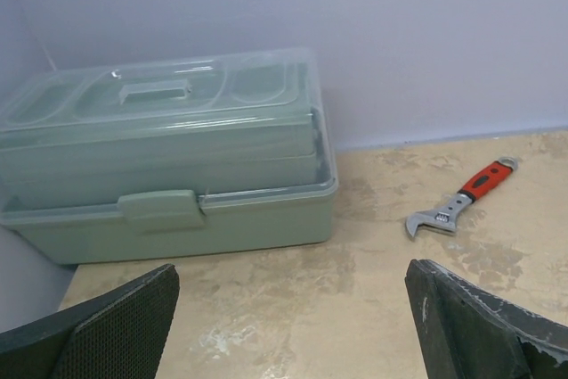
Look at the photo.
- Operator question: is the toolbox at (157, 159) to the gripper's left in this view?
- Yep.
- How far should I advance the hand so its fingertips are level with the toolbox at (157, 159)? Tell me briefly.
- The toolbox at (157, 159) is 9.6 inches ahead.
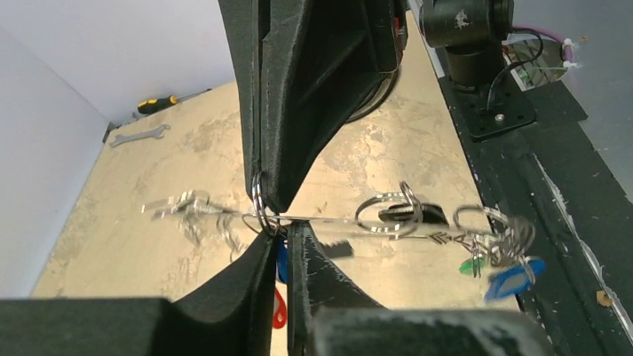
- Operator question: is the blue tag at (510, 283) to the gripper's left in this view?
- Nope.
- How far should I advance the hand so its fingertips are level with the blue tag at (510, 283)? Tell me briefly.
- The blue tag at (510, 283) is 2.5 inches ahead.
